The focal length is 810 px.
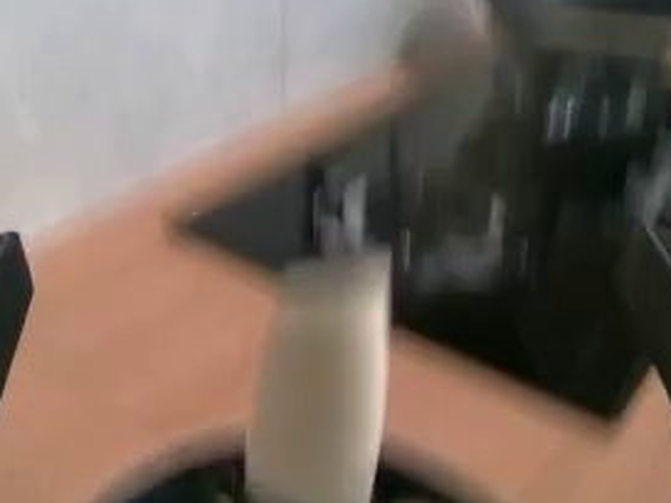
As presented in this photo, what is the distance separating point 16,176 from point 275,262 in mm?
238

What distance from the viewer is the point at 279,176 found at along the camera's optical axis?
0.858 meters

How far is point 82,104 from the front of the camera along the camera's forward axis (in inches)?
28.36

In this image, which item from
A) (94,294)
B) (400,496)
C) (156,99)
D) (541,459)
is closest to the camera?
(400,496)

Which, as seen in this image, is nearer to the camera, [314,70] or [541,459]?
[541,459]

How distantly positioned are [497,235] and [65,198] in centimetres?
40.4

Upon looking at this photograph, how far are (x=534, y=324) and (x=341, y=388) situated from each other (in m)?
0.533

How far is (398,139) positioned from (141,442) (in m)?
0.551

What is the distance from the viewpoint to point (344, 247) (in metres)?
0.731

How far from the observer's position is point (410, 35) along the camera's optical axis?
1188mm

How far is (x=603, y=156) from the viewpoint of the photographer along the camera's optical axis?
34.61 inches

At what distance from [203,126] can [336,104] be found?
227 mm

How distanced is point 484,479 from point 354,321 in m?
0.395

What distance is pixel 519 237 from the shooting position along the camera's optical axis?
769 millimetres

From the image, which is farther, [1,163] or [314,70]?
[314,70]

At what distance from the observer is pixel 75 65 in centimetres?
69.9

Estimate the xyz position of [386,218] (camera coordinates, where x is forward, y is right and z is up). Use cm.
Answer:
(78.1, 4.5, 3.2)

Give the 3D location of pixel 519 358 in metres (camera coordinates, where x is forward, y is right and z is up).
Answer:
(0.614, 0.135, -0.081)

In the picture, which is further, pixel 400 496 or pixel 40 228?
pixel 40 228

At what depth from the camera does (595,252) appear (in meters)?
0.756

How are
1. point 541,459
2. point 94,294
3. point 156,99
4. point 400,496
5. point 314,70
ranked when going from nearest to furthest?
point 400,496 → point 541,459 → point 94,294 → point 156,99 → point 314,70

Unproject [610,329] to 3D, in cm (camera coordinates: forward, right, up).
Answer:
(65.5, 21.5, -6.2)

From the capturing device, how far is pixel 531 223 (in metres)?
0.795
